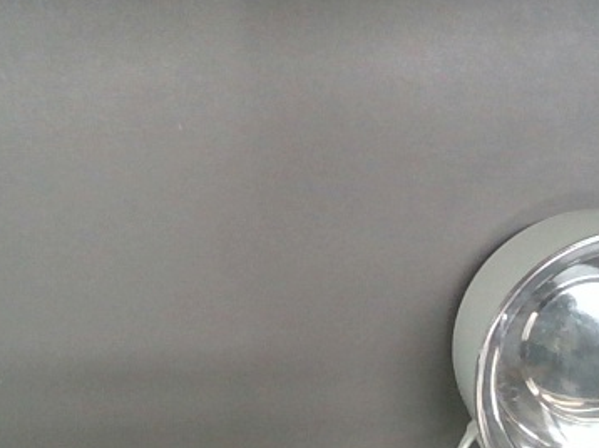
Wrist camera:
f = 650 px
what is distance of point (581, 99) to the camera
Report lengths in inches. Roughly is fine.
Approx. 23 inches
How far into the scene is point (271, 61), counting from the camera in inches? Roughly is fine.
Approx. 24 inches
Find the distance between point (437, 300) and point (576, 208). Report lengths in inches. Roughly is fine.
Approx. 6 inches
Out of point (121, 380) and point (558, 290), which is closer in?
Point (558, 290)
